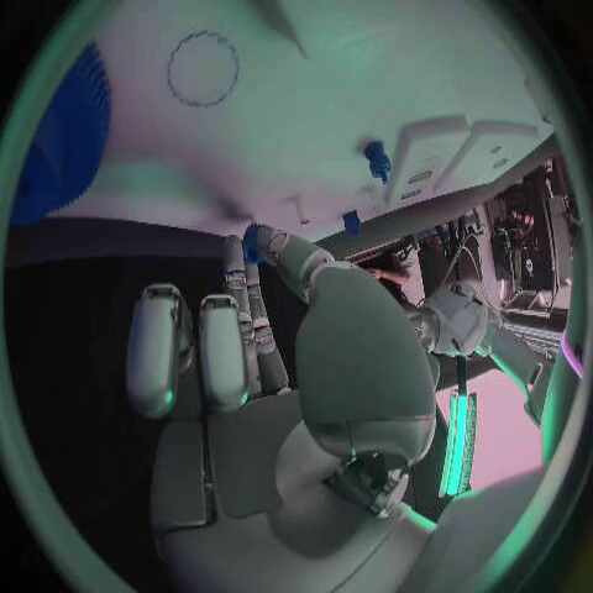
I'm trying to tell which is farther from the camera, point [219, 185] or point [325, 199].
point [325, 199]
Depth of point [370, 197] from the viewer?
approx. 16.3 centimeters
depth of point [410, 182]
approx. 12.6 centimeters
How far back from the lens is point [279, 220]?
approx. 16.6 centimeters
